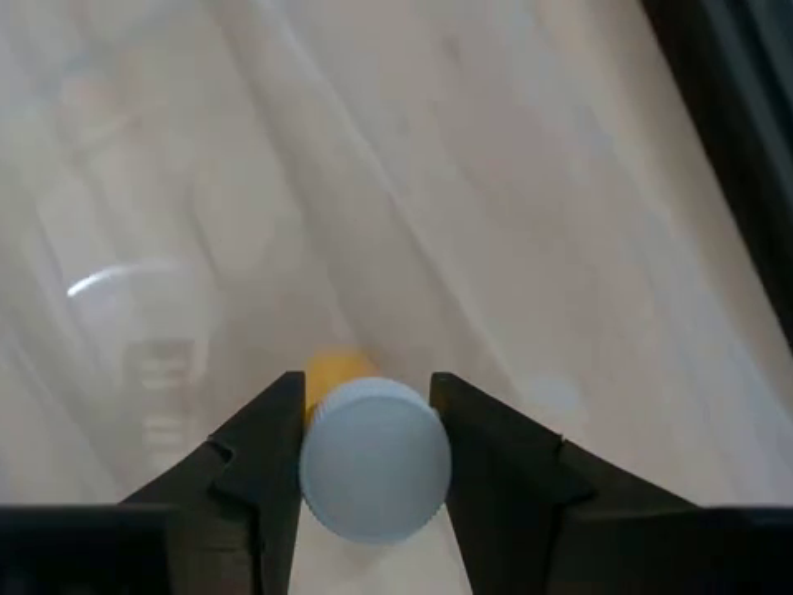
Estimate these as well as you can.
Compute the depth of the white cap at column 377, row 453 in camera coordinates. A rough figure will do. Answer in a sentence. The z-distance from the camera to the white cap at column 377, row 453 is 9cm.
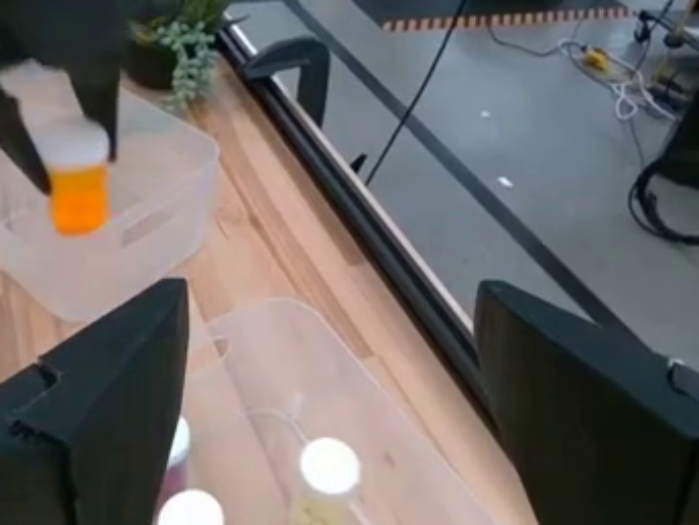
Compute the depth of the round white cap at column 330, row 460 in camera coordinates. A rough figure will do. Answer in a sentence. The z-distance from the camera to the round white cap at column 330, row 460 is 29cm.
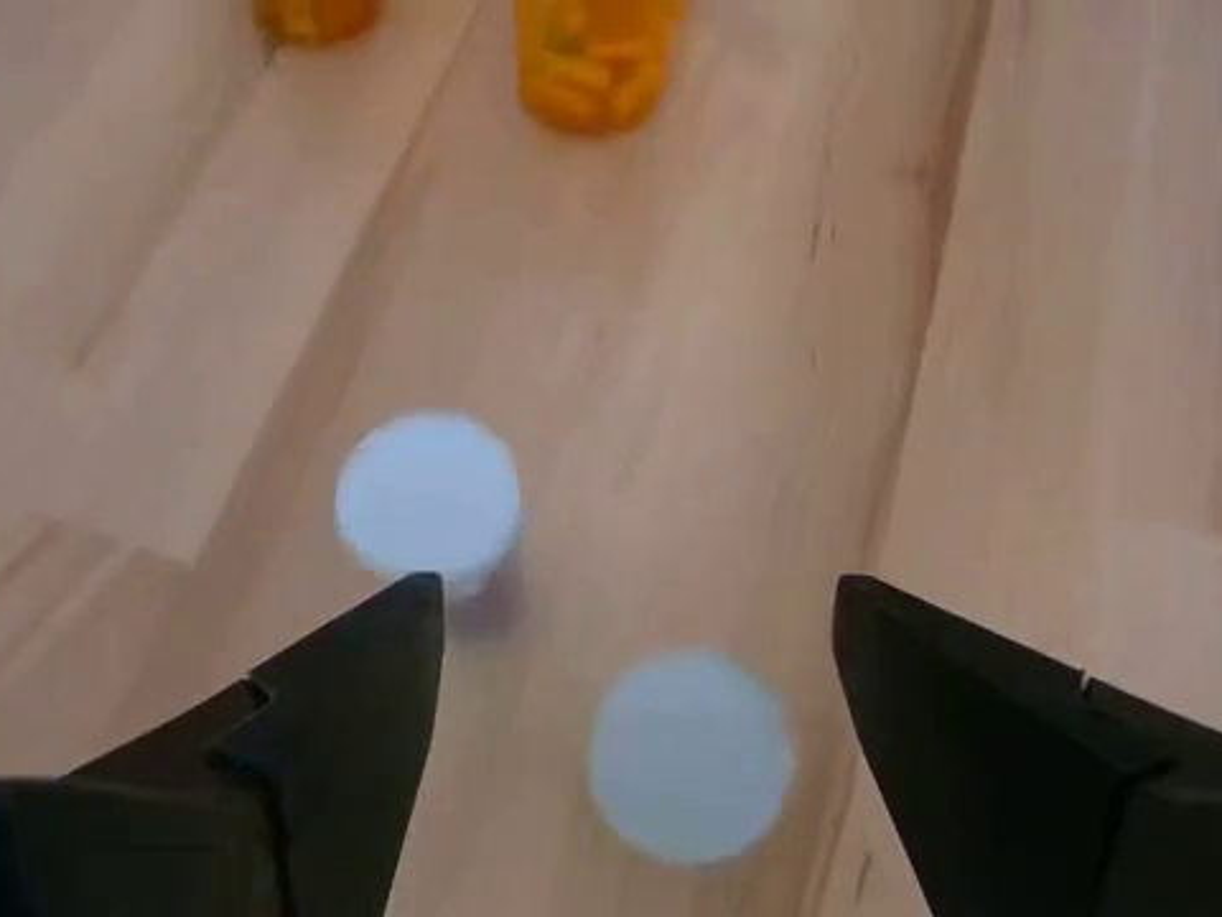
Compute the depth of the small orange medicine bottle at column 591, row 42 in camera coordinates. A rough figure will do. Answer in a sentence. The z-distance from the camera to the small orange medicine bottle at column 591, row 42 is 20cm.
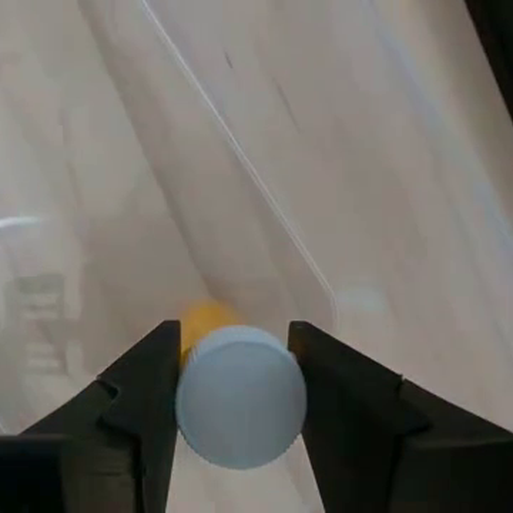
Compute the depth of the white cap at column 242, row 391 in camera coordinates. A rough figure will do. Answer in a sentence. The z-distance from the camera to the white cap at column 242, row 391 is 9cm.
